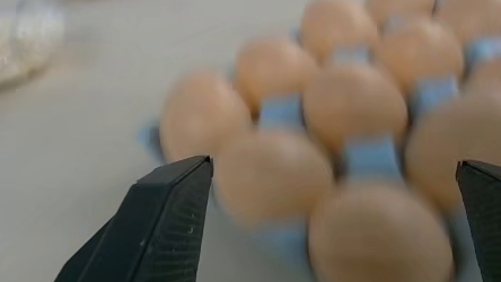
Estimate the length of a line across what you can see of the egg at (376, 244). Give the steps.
Real size ≈ 4.0 cm
Edges: (309, 244), (449, 244)
Size in pixels = 449 - 309 = 140 px
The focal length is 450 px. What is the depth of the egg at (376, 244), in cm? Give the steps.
Distance from the camera = focal length × real size / size in pixels = 450 × 4.0 / 140 = 12.9 cm
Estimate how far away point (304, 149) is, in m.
0.154
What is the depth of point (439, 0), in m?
0.247
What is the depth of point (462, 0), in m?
0.234
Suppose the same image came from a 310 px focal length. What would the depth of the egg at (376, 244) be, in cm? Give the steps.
Distance from the camera = focal length × real size / size in pixels = 310 × 4.0 / 140 = 8.9 cm
